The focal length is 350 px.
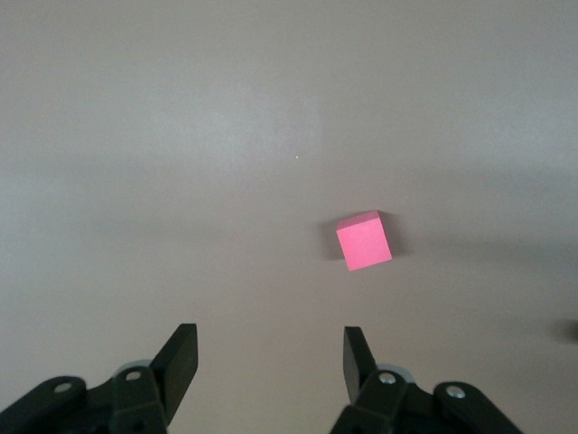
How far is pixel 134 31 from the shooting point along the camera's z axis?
0.528 m

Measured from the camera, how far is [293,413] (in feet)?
1.981

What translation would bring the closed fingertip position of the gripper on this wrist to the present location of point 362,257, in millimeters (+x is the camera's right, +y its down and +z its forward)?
(105, -14, 303)

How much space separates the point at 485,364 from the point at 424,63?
44.6cm

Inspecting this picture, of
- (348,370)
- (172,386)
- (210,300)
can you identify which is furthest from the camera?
(210,300)

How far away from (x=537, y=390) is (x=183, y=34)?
2.442ft

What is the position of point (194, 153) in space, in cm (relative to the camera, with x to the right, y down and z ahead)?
(-15.2, -10.6, 54.8)

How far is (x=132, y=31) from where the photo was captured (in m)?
0.529

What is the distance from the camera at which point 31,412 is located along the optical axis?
0.092m

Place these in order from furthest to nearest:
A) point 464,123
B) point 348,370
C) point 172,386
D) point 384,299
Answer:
point 384,299, point 464,123, point 348,370, point 172,386

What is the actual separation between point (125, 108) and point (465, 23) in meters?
0.505

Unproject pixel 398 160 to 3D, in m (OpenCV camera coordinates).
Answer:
(0.150, -0.085, 0.492)

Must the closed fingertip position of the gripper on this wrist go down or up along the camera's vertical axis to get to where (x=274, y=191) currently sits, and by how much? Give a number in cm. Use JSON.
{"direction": "up", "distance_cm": 10.7}

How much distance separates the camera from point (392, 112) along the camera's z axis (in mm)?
481

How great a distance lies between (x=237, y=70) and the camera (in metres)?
0.511

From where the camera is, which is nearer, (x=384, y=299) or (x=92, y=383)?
(x=384, y=299)

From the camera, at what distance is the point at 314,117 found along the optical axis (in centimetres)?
50.3

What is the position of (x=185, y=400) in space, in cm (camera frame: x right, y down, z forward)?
(-19.7, 33.1, 64.3)

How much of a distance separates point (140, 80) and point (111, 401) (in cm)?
54.6

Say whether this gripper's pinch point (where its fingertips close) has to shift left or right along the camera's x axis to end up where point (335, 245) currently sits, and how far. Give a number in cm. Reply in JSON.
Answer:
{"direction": "right", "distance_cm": 7.7}

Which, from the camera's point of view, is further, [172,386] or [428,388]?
[428,388]

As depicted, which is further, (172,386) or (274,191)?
(274,191)

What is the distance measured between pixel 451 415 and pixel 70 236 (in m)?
0.687

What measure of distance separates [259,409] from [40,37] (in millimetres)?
720

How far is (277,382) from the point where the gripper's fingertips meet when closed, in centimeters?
48.5

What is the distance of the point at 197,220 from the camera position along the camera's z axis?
0.569 metres

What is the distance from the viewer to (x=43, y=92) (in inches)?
22.73
